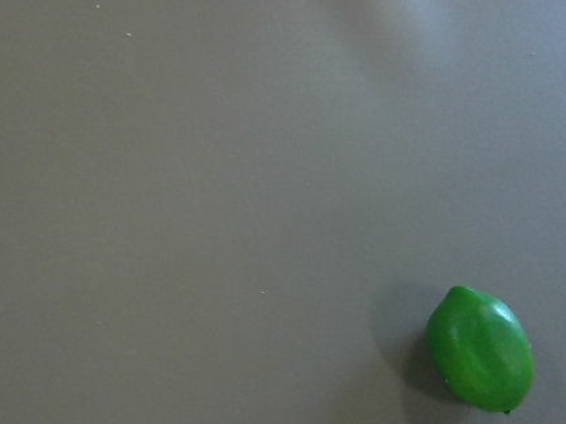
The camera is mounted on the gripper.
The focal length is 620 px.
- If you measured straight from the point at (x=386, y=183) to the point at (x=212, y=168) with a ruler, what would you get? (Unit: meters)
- ~0.113 meters
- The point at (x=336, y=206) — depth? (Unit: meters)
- About 0.393 meters.
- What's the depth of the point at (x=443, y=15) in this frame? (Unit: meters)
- I'd estimate 0.455 meters.
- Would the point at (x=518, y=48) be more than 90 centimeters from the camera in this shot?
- no
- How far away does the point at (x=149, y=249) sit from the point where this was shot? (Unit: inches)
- 14.3 inches or so.
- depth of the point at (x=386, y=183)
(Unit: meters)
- Close to 0.404 meters.
